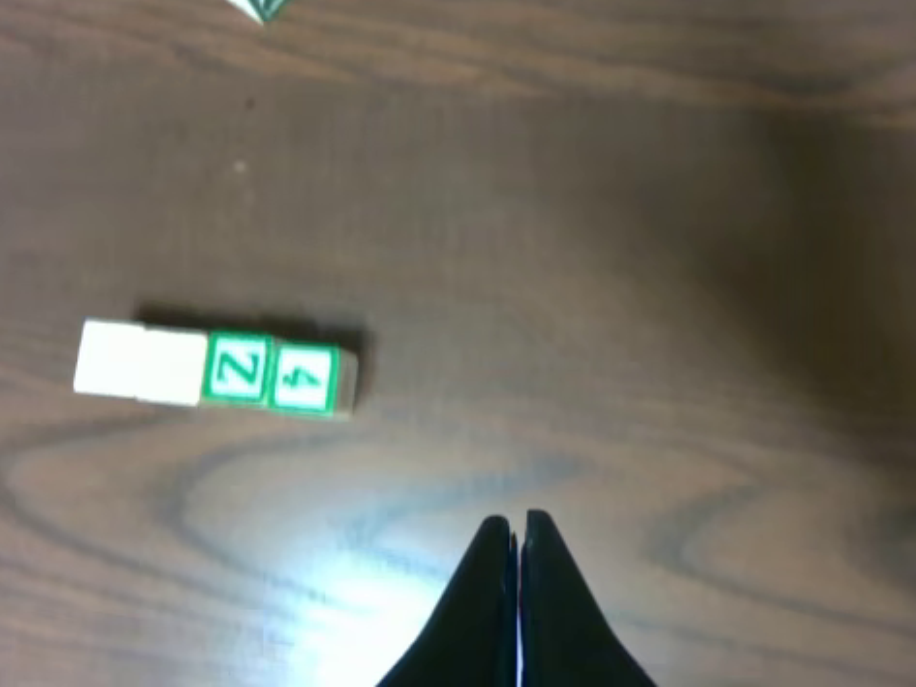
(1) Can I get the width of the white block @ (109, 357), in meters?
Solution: approx. 0.029 meters
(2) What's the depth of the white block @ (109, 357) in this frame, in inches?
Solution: approx. 11.0 inches
